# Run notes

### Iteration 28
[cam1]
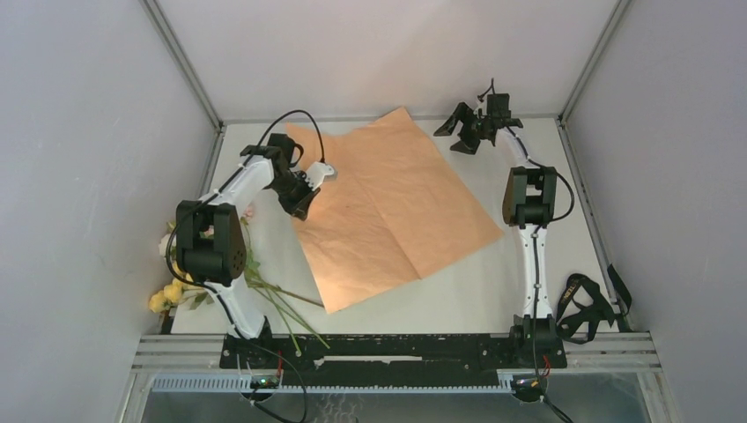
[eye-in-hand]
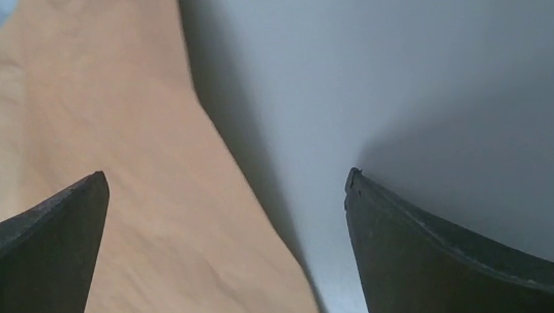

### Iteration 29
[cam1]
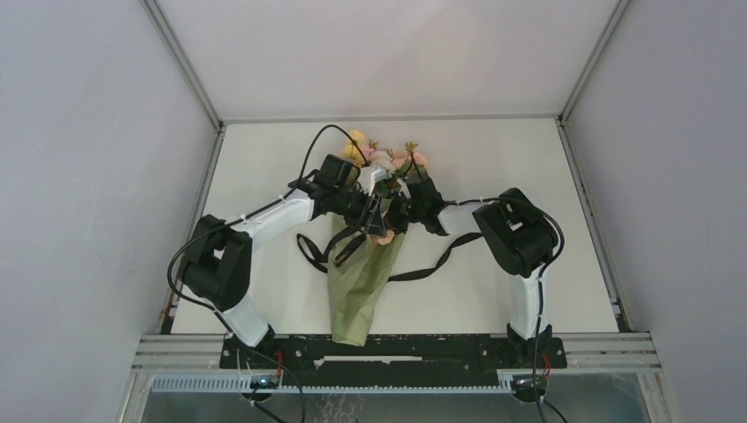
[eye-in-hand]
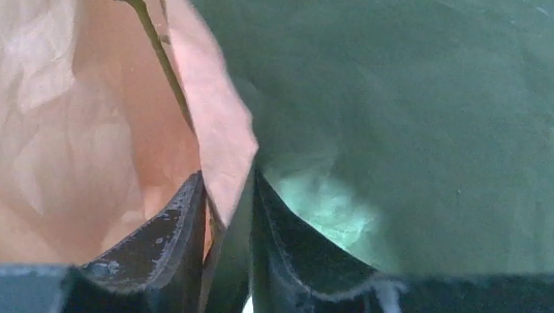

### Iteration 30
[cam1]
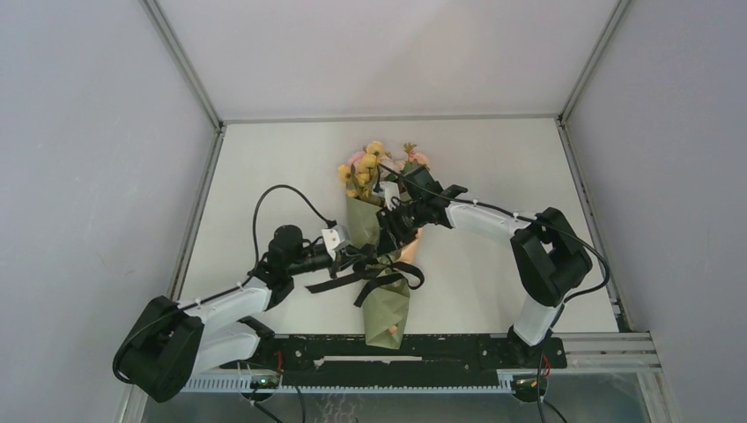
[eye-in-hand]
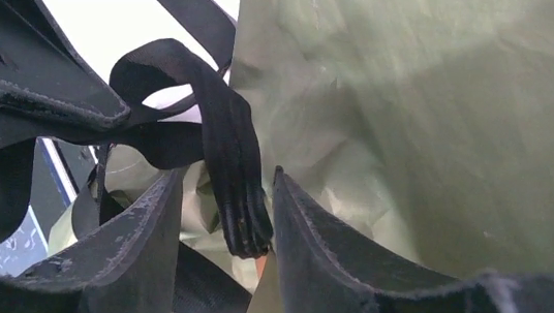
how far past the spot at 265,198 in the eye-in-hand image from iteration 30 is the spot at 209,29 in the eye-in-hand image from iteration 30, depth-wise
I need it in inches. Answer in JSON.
{"value_in": 3.1}
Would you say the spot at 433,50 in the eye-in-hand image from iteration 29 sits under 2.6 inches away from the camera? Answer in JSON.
{"value": false}
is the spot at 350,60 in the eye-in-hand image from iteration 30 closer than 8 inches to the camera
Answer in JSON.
{"value": true}
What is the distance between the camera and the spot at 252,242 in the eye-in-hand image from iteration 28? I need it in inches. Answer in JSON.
{"value_in": 7.5}
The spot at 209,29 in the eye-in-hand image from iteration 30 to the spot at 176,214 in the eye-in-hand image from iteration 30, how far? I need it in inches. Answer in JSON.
{"value_in": 5.6}
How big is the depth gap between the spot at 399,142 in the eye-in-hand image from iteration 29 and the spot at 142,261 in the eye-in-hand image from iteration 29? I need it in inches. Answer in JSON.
{"value_in": 2.5}
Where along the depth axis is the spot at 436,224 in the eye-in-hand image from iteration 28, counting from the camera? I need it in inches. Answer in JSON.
{"value_in": 4.1}
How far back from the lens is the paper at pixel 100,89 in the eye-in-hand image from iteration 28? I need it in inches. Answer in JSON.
{"value_in": 8.8}
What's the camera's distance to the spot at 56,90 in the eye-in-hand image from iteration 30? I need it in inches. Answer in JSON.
{"value_in": 4.9}
